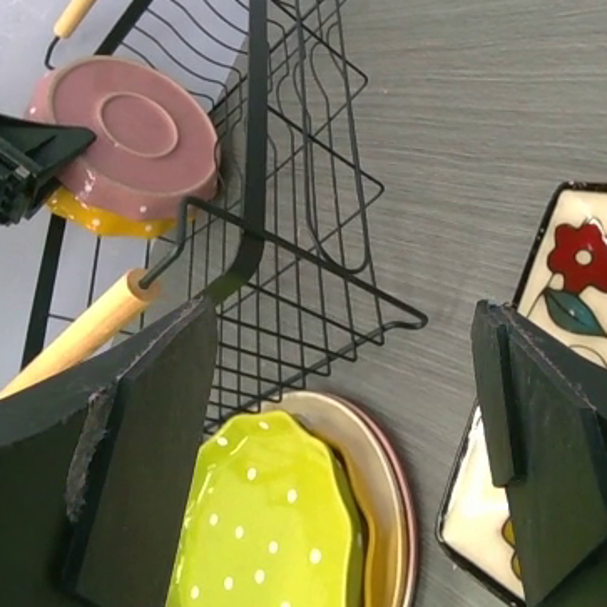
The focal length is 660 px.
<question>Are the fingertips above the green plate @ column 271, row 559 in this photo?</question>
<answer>Yes</answer>
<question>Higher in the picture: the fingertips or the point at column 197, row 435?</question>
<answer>The fingertips</answer>
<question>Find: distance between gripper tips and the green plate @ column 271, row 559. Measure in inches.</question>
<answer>Approx. 12.9 inches</answer>
